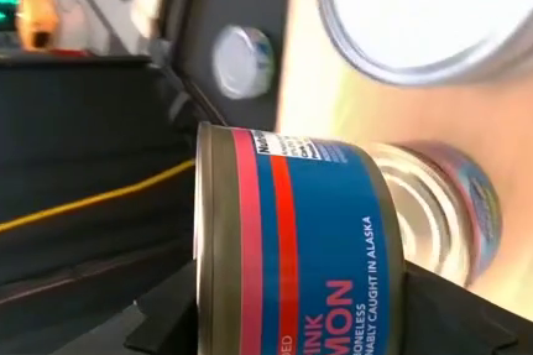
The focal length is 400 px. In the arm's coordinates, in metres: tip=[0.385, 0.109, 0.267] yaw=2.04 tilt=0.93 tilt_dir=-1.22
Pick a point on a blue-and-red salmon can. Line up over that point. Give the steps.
Blue-and-red salmon can: pixel (298, 275)
Going straight down, the gripper lands at: (466, 218)
Offset right in the image ~ 0.021 m (measured in the arm's xy plane; from this camera angle, the point appears left of the landing spot)
Offset up in the image ~ 0.013 m (measured in the arm's xy plane; from this camera angle, the point appears below the landing spot)
Image right, in the arm's axes = (cos(yaw), sin(yaw)) = (cos(2.04), sin(2.04)) = (-0.452, 0.892)
Image up, in the arm's axes = (-sin(yaw), cos(yaw)) = (-0.892, -0.452)
Move = offset right * image right + offset up * image up = 0.021 * (-0.452, 0.892) + 0.013 * (-0.892, -0.452) = (-0.021, 0.013) m
New position = tip + move = (0.385, 0.109) + (-0.021, 0.013) = (0.364, 0.122) m
Length of the move = sqrt((-0.021)**2 + 0.013**2) = 0.025 m
Lined up to begin with (within 0.02 m)? 0.025 >= 0.02, so no
